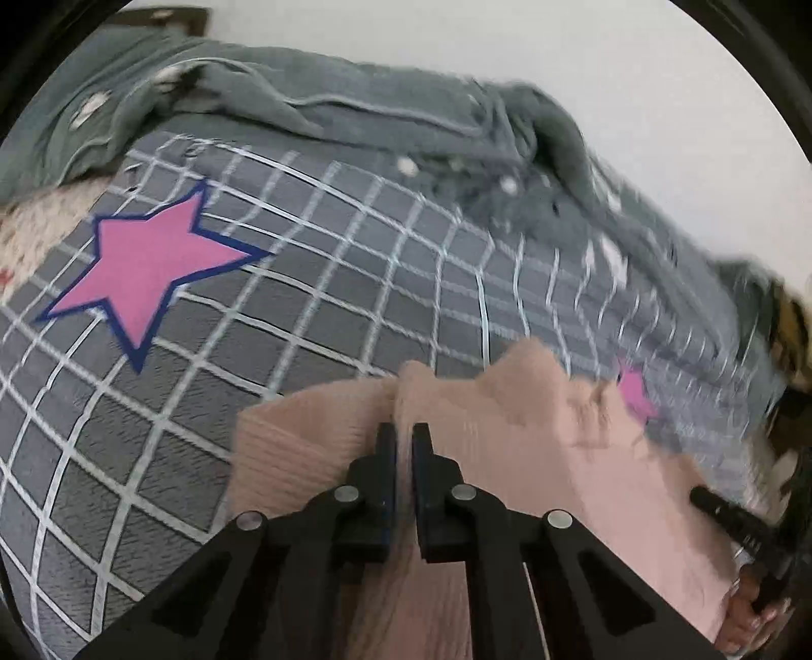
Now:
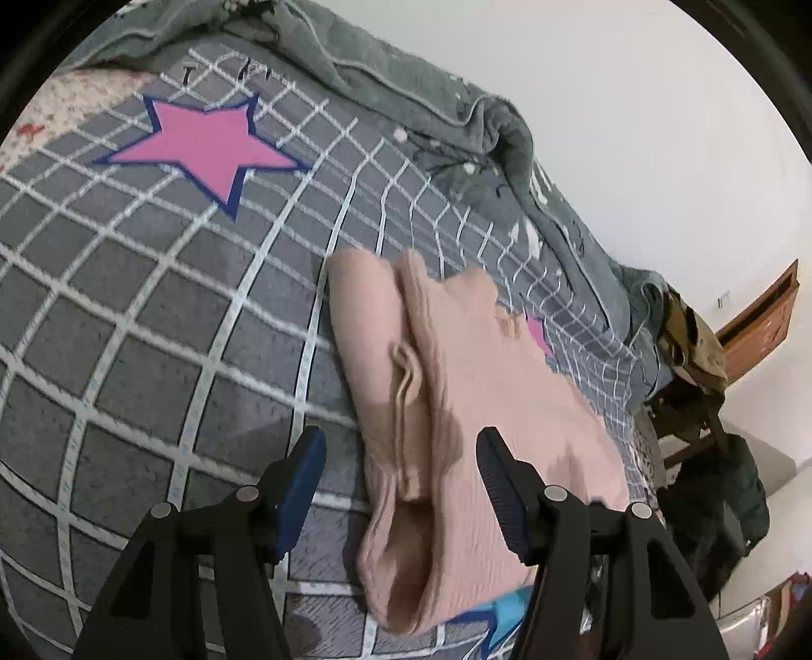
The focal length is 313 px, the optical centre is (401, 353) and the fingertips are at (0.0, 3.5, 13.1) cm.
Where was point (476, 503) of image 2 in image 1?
out of view
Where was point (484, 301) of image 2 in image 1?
[546, 393]
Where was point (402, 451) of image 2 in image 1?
out of view
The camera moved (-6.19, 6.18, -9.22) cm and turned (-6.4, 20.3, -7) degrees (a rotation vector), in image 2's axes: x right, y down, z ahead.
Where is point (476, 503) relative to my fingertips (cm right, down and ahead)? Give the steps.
Match in image 1: out of view, so can't triangulate
Estimated depth ≈ 12.6 cm
Right of the camera ≈ 3.4 cm
Down from the camera ≈ 6.7 cm
From the fingertips = (right, down, depth) − fingertips = (3.4, 6.7, 12.6) − (0.0, 3.5, 13.1) = (3.4, 3.2, -0.5) cm
Between the fingers? no
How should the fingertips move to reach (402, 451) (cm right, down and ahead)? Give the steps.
Match in image 1: out of view, so can't triangulate
Estimated depth ≈ 13.0 cm
Right of the camera = (x − centre x) × depth ÷ focal length = (402 − 401) × 13.0 ÷ 313 = 0.0 cm
Down from the camera = (y − centre y) × depth ÷ focal length = (451 − 353) × 13.0 ÷ 313 = 4.1 cm
From the fingertips = (right, down, depth) − fingertips = (0.0, 4.1, 13.0) − (0.0, 3.5, 13.1) = (0.0, 0.6, -0.1) cm
Between the fingers? yes
